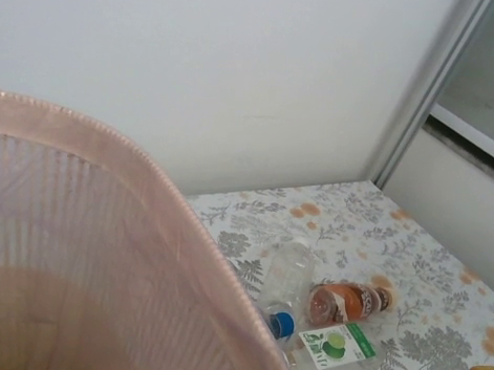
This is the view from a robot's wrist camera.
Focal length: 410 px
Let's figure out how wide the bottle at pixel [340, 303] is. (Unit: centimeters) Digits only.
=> 5.1
